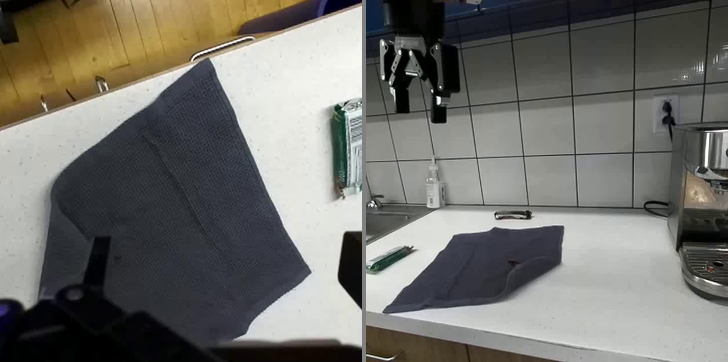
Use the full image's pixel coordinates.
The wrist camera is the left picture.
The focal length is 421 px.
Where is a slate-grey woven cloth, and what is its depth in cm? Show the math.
Location: (173, 196)
Endpoints: (40, 285), (262, 179)
Size in the image = sqrt((262 - 40)^2 + (285 - 179)^2) = 246 px
True size: about 31.0 cm
Distance = focal length * true size / size in the image = 421 * 31.0 / 246 = 53.1 cm
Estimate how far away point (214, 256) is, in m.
0.563
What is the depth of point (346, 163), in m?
0.547
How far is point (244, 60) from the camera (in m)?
0.500
